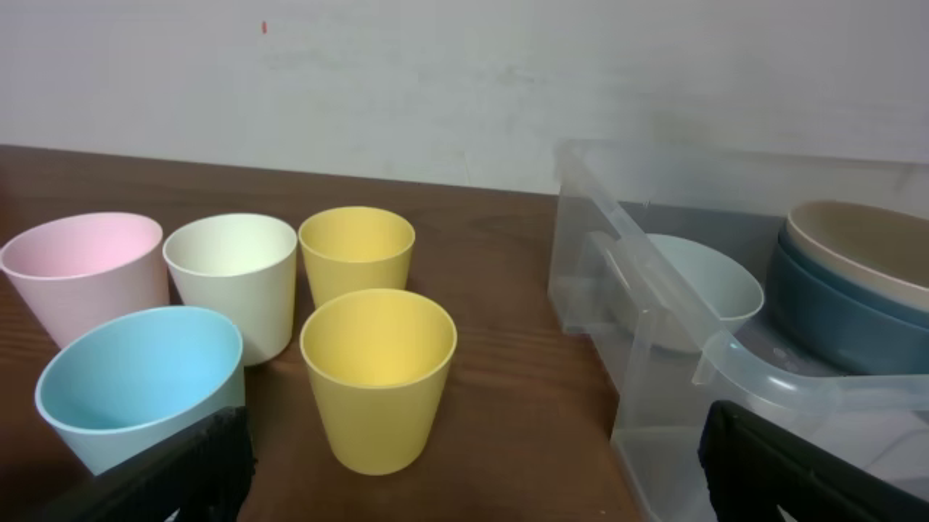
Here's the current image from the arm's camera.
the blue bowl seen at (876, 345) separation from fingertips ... 37.9 cm.
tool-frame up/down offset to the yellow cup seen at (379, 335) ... 8.6 cm down.
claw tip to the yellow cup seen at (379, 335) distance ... 18.5 cm.
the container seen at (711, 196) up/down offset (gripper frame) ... 5.4 cm down.
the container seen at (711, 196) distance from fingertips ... 38.3 cm.
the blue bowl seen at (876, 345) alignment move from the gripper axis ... 29.3 cm right / 12.9 cm down.
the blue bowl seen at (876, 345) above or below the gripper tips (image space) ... Above.
